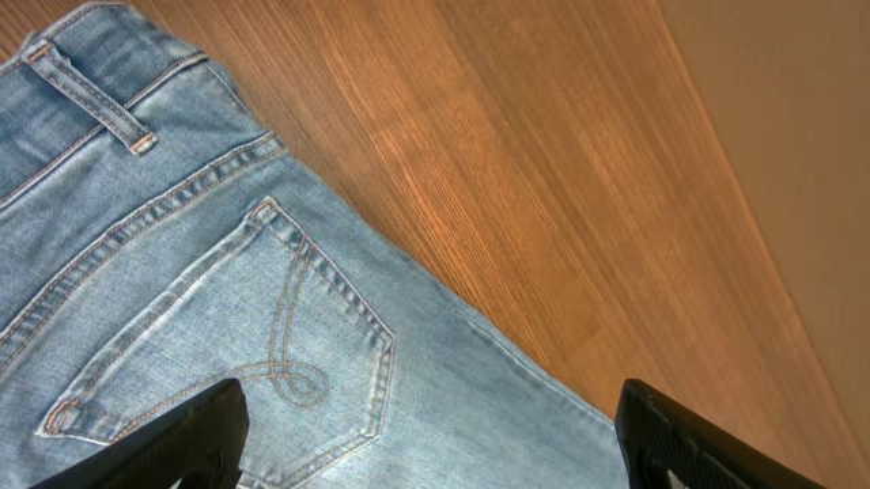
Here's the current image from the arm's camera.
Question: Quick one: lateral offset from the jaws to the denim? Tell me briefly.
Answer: Best guess: 136 mm left.

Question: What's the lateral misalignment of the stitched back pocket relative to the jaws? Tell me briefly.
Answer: Maybe 104 mm left.

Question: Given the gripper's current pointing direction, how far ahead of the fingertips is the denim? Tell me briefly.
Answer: About 148 mm along the axis.

